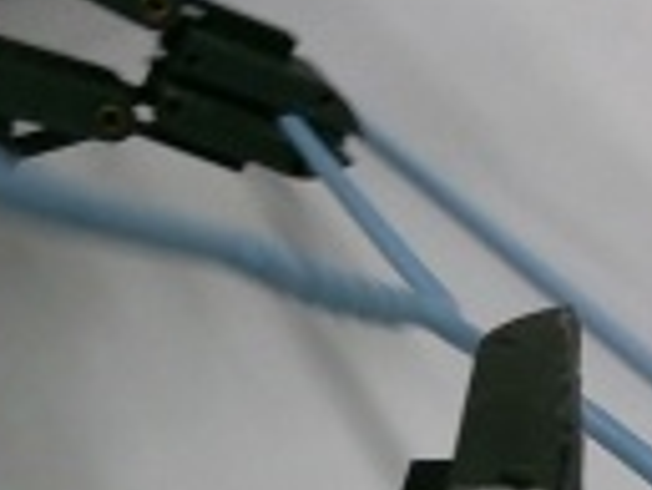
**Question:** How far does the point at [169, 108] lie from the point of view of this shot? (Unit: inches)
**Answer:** 8.8 in

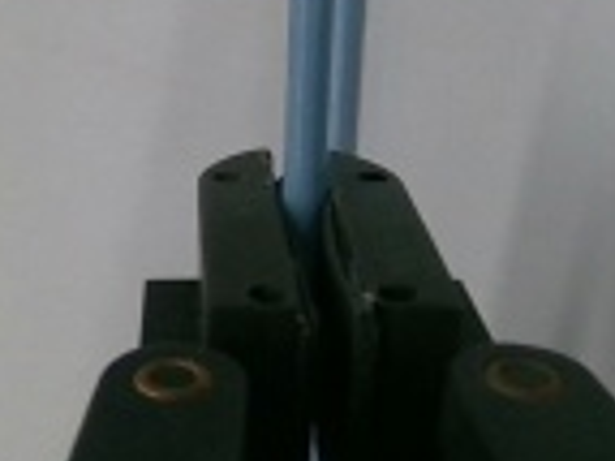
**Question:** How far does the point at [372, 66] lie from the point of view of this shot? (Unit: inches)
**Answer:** 6.0 in

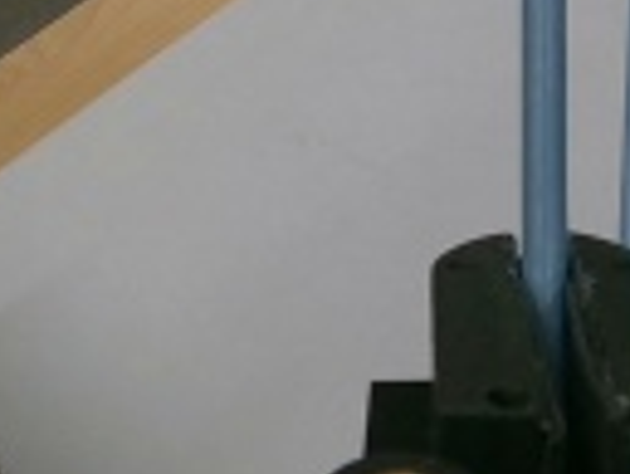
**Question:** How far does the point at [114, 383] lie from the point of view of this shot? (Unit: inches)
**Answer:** 15.1 in

